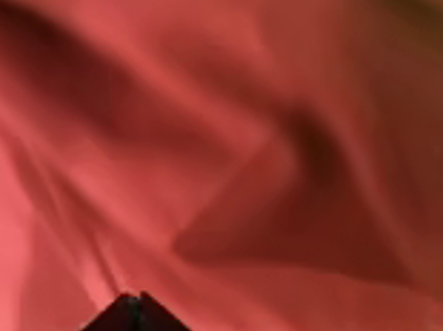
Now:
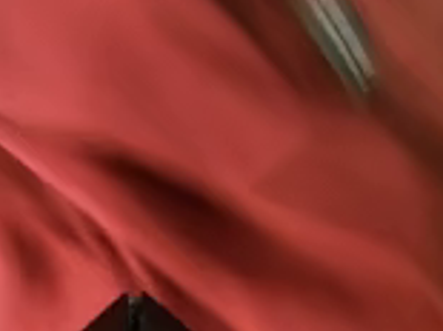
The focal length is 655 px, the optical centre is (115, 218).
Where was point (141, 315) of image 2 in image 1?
on the gripper
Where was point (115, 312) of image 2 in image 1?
on the gripper
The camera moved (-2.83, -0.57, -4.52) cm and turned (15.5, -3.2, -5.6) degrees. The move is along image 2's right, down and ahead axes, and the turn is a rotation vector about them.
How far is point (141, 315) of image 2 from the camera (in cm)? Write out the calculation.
In image 1: it moves with the camera, so can't triangulate
Estimated depth ≈ 14.8 cm
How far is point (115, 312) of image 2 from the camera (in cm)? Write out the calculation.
In image 1: it moves with the camera, so can't triangulate
Estimated depth ≈ 15.2 cm
